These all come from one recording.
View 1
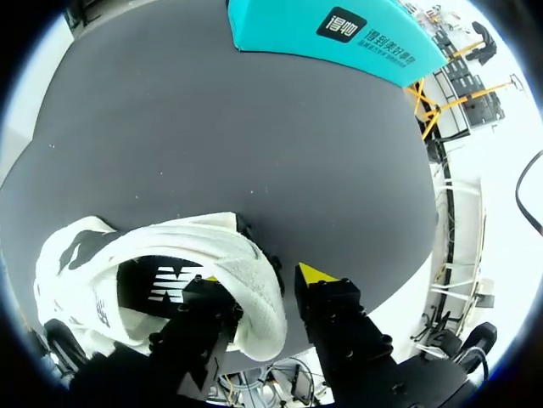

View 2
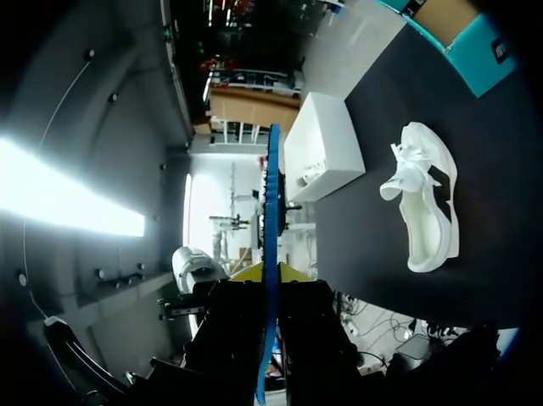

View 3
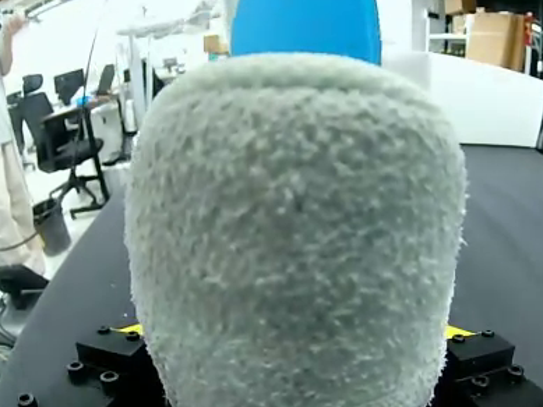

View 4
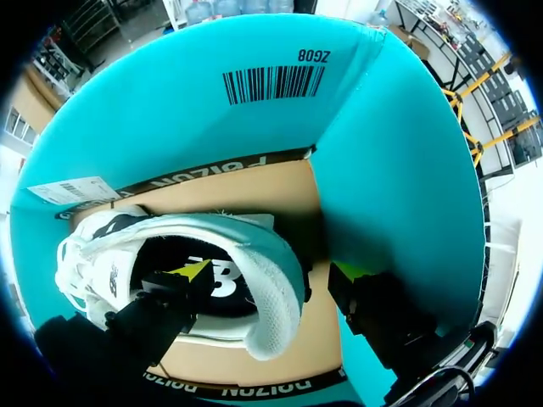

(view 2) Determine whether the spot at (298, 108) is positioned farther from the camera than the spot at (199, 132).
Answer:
no
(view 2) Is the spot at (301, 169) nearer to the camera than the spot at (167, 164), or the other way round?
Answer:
spot at (301, 169)
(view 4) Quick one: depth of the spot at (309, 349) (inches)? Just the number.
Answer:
5.9
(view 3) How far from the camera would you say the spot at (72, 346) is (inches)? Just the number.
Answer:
4.7
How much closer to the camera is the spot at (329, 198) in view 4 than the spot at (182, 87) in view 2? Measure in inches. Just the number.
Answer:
116.8
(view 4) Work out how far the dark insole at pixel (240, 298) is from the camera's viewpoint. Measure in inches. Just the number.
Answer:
4.6
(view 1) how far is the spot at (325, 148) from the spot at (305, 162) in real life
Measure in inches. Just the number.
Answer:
1.3
